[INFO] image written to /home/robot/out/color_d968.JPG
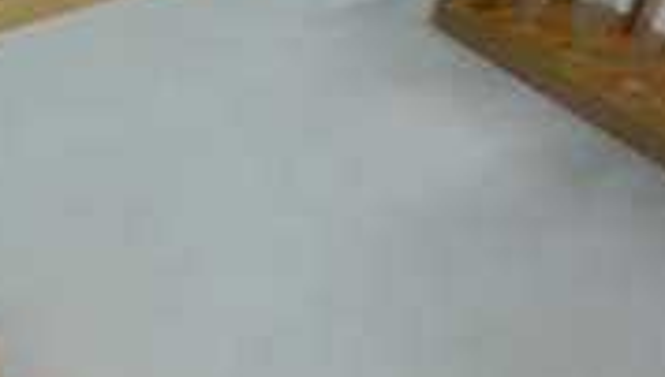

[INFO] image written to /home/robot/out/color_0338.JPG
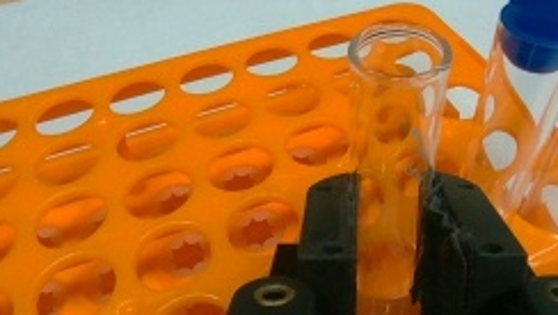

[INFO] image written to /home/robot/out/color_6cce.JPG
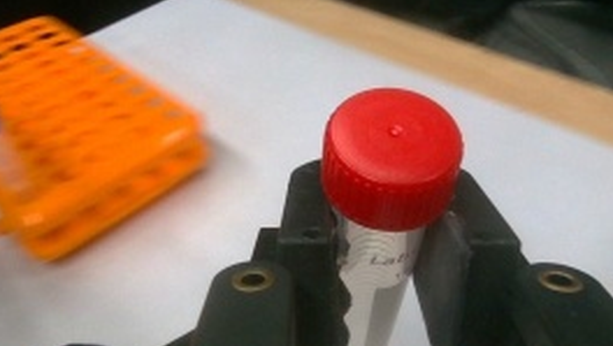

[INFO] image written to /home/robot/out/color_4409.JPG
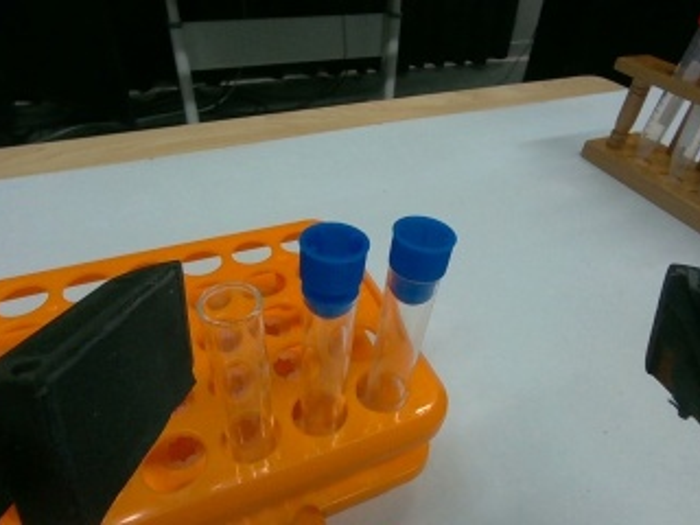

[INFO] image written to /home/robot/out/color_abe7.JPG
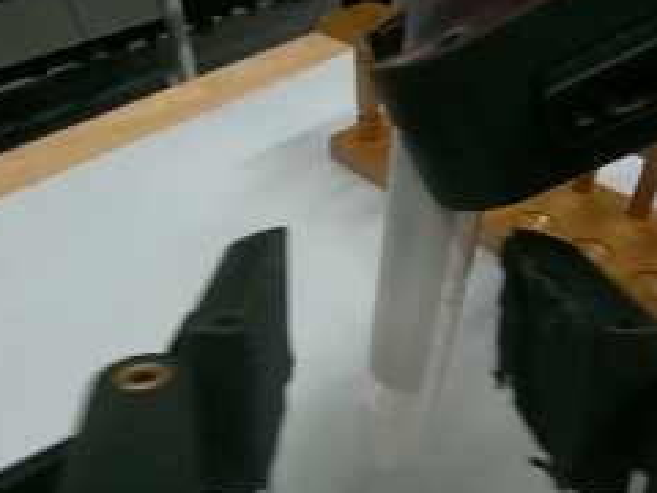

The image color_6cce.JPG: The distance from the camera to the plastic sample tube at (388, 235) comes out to 77 millimeters.
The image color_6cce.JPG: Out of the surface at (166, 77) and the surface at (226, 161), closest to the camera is the surface at (226, 161).
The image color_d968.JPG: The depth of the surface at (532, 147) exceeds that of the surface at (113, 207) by 48 millimeters.
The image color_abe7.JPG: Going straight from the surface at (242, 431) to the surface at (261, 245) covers 34 millimeters.
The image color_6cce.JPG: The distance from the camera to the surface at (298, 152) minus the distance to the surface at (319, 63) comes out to -85 millimeters.
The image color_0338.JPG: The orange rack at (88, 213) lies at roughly 137 millimeters from the camera.
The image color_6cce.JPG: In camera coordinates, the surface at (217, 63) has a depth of 462 millimeters.
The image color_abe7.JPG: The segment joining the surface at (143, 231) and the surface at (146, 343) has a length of 83 millimeters.
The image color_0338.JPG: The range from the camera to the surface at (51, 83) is 266 millimeters.
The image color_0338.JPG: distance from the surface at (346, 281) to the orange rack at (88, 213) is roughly 87 millimeters
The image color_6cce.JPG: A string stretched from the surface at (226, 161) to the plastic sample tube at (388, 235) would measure 294 millimeters.
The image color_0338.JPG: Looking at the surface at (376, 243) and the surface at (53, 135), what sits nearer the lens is the surface at (376, 243).
